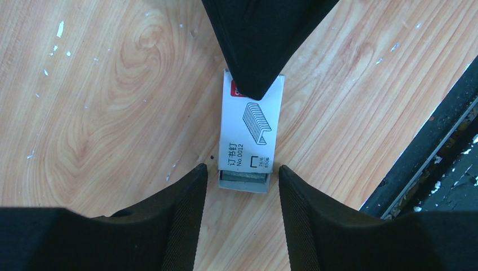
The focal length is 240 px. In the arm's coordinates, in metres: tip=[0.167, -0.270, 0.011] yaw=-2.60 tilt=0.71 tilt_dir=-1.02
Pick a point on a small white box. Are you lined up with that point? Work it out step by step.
Small white box: pixel (249, 118)
Where the gripper would land if lowered vertically: (242, 168)
Gap right in the picture ≈ 0.004 m
Gap up in the picture ≈ 0.032 m
Picture right, in the arm's axes = (cos(yaw), sin(yaw)) = (cos(-2.60), sin(-2.60)) = (-0.857, -0.516)
Picture up, in the arm's axes = (-sin(yaw), cos(yaw)) = (0.516, -0.857)
Move = gap right × picture right + gap up × picture up = 0.004 × (-0.857, -0.516) + 0.032 × (0.516, -0.857) = (0.013, -0.029) m
Goal = tip + move = (0.167, -0.270) + (0.013, -0.029) = (0.180, -0.299) m
Length of the move = √(0.013² + (-0.029)²) = 0.032 m
Lined up (within 0.02 m)? 0.032 ≥ 0.02, so no
